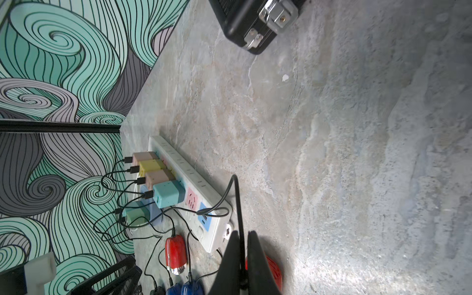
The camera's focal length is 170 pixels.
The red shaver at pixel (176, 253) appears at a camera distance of 35.5 cm.
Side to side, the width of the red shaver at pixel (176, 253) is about 4.5 cm.
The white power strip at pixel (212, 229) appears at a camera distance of 25.7 cm.
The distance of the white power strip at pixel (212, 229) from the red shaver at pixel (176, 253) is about 16.6 cm.
